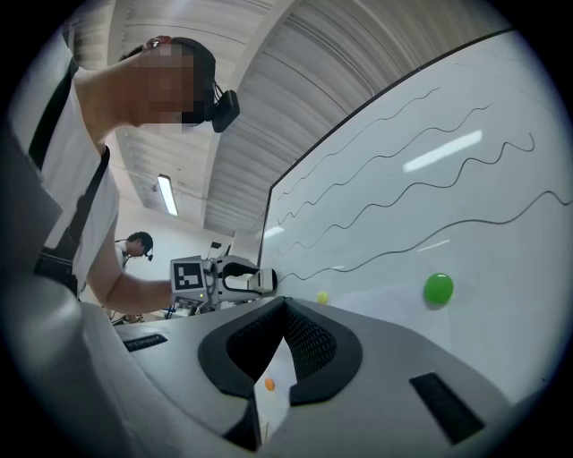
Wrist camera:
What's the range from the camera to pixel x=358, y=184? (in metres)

0.217 metres.

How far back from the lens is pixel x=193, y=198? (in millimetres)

2355 millimetres.

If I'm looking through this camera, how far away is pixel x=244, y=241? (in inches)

145.3 inches.

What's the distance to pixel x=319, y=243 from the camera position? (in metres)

0.245 metres.

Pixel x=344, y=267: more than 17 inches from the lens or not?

No.

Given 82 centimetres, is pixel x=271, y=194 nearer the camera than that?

Yes.

